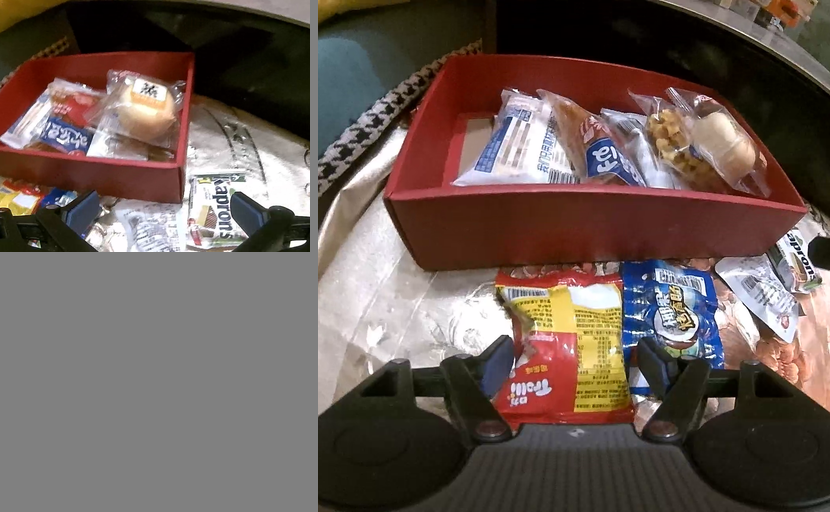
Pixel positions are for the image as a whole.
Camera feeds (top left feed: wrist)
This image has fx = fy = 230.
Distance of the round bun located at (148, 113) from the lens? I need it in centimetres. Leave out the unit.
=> 22.4
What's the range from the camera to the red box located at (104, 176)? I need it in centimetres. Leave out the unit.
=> 20.9
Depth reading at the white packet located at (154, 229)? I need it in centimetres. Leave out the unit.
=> 19.6
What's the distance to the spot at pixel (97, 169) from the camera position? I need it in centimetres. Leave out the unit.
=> 20.2
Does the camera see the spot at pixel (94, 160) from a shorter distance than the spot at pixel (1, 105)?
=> yep
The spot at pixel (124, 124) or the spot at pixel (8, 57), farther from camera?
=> spot at pixel (8, 57)
